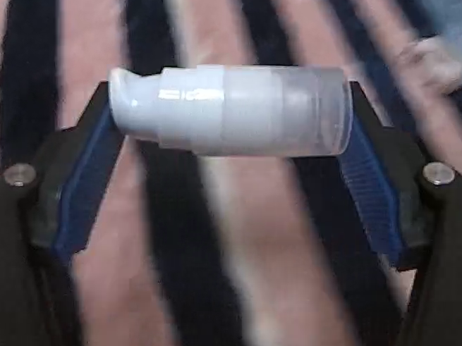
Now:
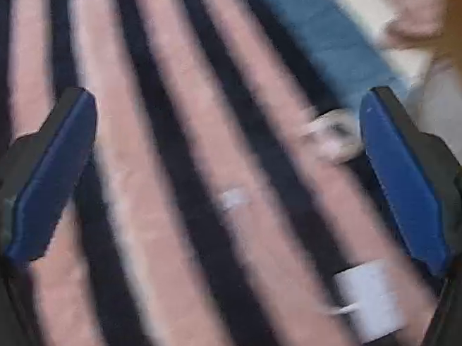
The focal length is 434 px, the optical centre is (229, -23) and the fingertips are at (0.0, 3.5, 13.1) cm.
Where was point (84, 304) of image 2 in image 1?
[137, 226]
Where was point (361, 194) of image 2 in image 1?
out of view
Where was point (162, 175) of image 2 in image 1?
[256, 62]
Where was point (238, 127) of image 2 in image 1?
[340, 30]
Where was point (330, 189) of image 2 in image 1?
[434, 118]
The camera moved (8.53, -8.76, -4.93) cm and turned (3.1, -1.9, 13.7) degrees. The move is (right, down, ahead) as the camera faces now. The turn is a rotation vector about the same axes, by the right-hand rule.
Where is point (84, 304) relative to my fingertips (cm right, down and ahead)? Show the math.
In image 1: (137, 226)
Lens distortion: too large to triangulate
Depth by eye ≈ 20.6 cm
Right of the camera ≈ -9.2 cm
Down from the camera ≈ 20.8 cm
From the fingertips = (right, down, depth) - fingertips = (-9.2, 20.8, 20.6) - (0.0, 3.5, 13.1) = (-9.2, 17.3, 7.5) cm
Would the fingertips close on that exact spot? no
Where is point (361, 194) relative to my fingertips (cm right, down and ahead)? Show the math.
In image 1: out of view, so can't triangulate
Depth by eye ≈ 28.1 cm
Right of the camera ≈ 9.8 cm
Down from the camera ≈ 16.1 cm
From the fingertips = (right, down, depth) - fingertips = (9.8, 16.1, 28.1) - (0.0, 3.5, 13.1) = (9.8, 12.6, 15.0) cm
Would the fingertips close on that exact spot? no
